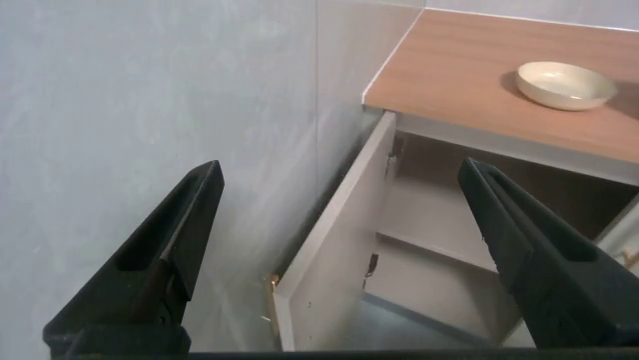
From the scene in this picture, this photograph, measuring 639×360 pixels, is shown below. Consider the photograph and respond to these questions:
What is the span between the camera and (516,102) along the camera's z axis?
53.4cm

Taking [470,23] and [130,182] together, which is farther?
[470,23]

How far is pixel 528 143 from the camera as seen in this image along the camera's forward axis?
503 millimetres

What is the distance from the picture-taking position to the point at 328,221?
1.101ft

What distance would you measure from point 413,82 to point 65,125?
541 mm

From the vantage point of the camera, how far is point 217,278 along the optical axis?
268mm

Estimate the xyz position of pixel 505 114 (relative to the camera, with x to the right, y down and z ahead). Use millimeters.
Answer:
(296, -109, 502)

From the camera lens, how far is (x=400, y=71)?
0.600 m

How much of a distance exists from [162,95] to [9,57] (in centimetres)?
6.3

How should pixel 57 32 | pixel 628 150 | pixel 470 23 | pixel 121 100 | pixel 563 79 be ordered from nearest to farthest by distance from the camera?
pixel 57 32 < pixel 121 100 < pixel 628 150 < pixel 563 79 < pixel 470 23

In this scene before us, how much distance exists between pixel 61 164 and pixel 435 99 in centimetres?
51.2

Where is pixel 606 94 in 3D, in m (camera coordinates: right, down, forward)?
(0.468, -0.144, 0.512)

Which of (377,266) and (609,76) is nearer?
(609,76)

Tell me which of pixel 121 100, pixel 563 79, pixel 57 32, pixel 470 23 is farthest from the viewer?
pixel 470 23

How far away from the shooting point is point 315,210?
18.34 inches

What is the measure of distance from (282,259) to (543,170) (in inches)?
35.00

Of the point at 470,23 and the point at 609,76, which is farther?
the point at 470,23

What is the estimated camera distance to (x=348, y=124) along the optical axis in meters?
0.497

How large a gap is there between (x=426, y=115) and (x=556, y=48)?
49.1 cm

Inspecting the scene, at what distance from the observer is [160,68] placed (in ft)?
0.508

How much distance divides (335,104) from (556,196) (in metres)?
0.776

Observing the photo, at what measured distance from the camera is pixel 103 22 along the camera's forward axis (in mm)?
124

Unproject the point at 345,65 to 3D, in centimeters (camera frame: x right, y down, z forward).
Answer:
(3.5, -14.7, 39.9)
